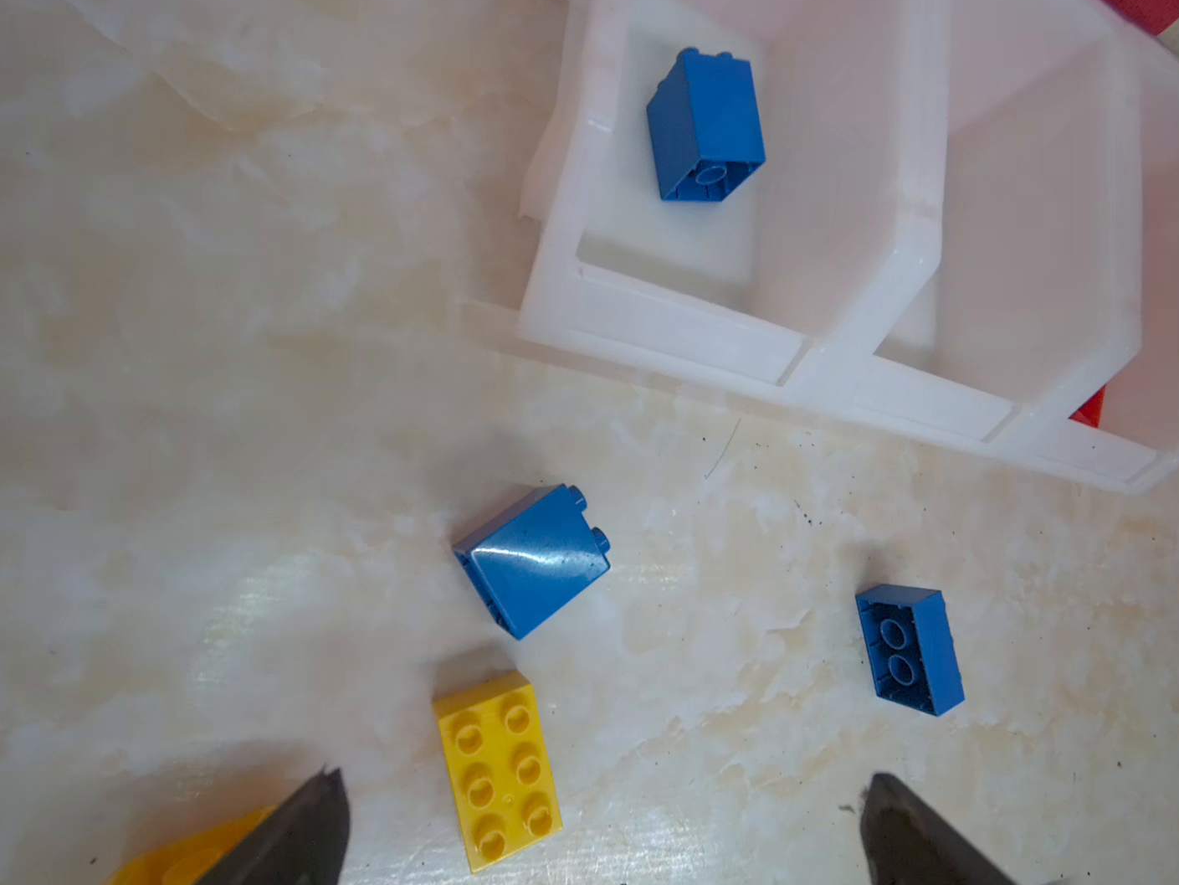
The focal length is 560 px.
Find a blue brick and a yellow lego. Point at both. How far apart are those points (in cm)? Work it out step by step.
Blue brick: pixel (913, 666), depth: about 25.2 cm
Yellow lego: pixel (500, 774), depth: about 18.4 cm
Offset across the image: about 17.3 cm
Depth offset = 25.2 - 18.4 = 6.8 cm
Distance = sqrt(offset across the image^2 + depth offset^2) = sqrt(17.3^2 + 6.8^2) = 18.6 cm
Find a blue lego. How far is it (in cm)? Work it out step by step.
Location: (534, 554)
Opposite edges: (481, 596), (587, 524)
Span in pixels = sqrt((587 - 481)^2 + (596 - 524)^2) = 128 px
Physical span: about 4.0 cm
Distance from the camera = focal length * physical span / span in pixels = 560 * 4.0 / 128 = 17.5 cm
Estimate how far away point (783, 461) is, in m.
0.26
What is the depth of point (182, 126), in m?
0.18
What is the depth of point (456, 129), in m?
0.21
